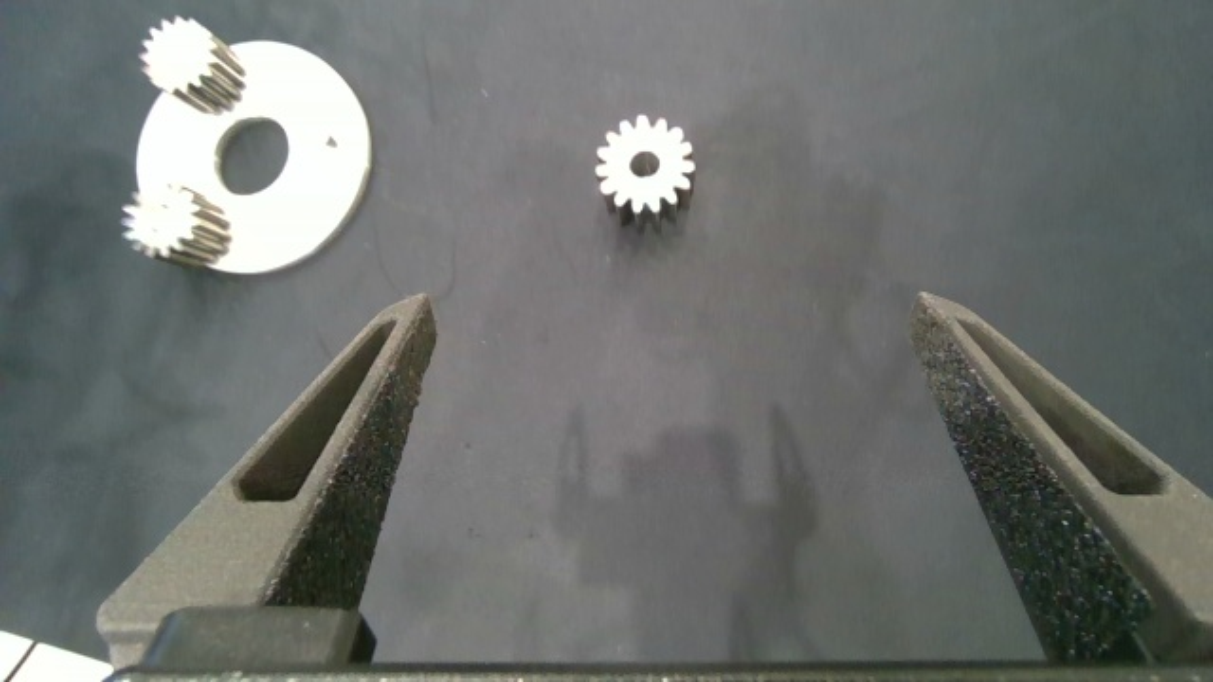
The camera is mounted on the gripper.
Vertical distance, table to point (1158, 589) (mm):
253
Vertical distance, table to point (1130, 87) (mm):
0
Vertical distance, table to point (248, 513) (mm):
255
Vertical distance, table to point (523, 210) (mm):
0
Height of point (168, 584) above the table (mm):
263
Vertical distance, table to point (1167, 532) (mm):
248
